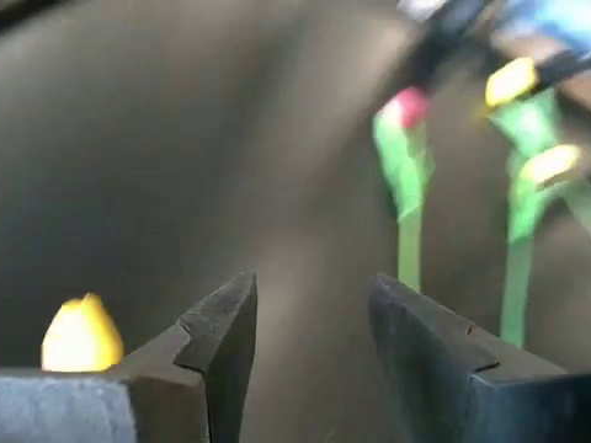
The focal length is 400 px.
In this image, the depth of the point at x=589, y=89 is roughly 0.678 m.
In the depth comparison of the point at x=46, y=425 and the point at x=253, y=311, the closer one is the point at x=46, y=425.
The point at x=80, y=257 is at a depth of 0.260 m.
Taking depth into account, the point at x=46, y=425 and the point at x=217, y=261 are 0.264 m apart.
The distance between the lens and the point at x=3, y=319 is 0.226 m.
